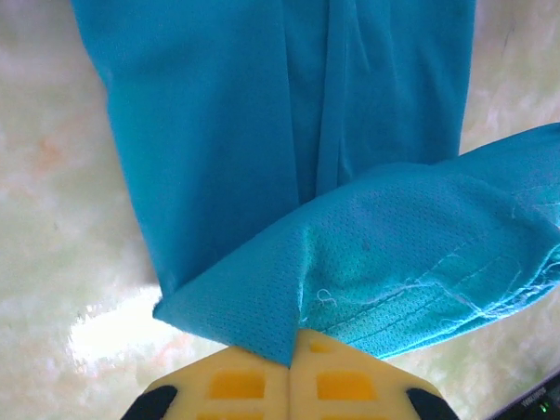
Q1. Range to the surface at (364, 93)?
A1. 21.5 cm

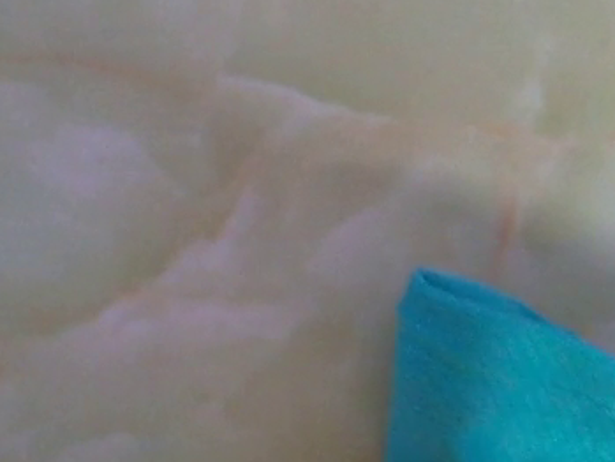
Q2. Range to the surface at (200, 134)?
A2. 9.3 cm

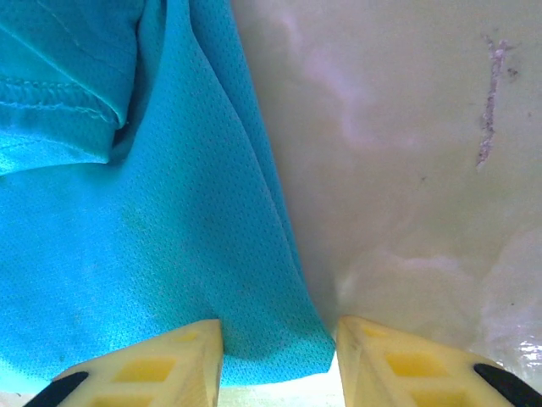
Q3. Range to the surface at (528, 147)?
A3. 7.5 cm

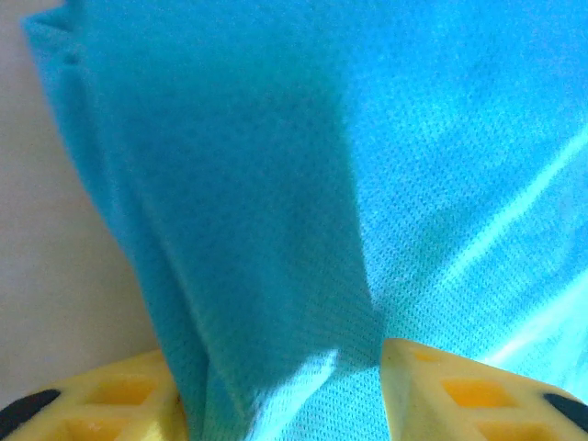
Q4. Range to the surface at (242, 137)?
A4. 6.7 cm

